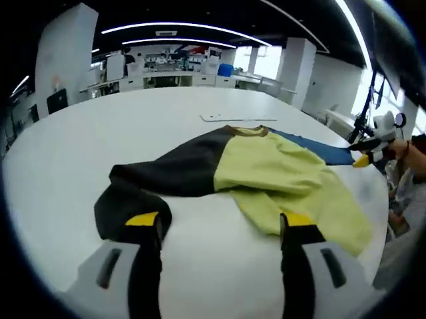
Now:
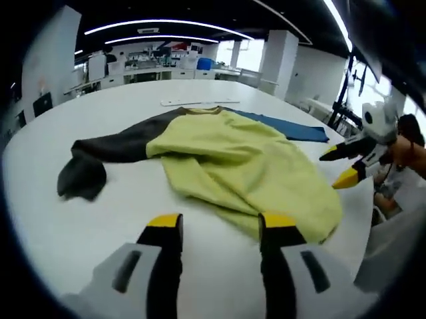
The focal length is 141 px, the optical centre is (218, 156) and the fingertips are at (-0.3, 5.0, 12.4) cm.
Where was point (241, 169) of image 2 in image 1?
[305, 202]
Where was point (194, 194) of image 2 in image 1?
[275, 231]
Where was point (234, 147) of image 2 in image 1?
[297, 181]
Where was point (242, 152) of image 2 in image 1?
[304, 186]
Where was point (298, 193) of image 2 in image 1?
[344, 221]
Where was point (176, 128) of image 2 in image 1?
[232, 153]
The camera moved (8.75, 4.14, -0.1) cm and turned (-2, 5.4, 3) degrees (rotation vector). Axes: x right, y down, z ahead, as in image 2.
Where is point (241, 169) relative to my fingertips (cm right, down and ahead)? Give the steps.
Match in image 1: (305, 202)
Lens distortion: too large to triangulate
Depth by eye ~ 19.7 cm
Right of the camera = (x - centre x) * depth / focal length = (241 - 218) * 19.7 / 141 = 3.2 cm
Down from the camera = (y - centre y) * depth / focal length = (169 - 156) * 19.7 / 141 = 1.8 cm
From the fingertips = (right, down, depth) - fingertips = (3.2, 1.8, 19.7) - (-0.3, 5.0, 12.4) = (3.5, -3.2, 7.3) cm
Between the fingers? no
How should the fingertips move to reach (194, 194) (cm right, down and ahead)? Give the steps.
Match in image 1: (275, 231)
Lens distortion: too large to triangulate
Depth by eye ~ 15.6 cm
Right of the camera ~ -2.8 cm
Down from the camera ~ 4.4 cm
From the fingertips = (right, down, depth) - fingertips = (-2.8, 4.4, 15.6) - (-0.3, 5.0, 12.4) = (-2.5, -0.6, 3.2) cm
Between the fingers? no
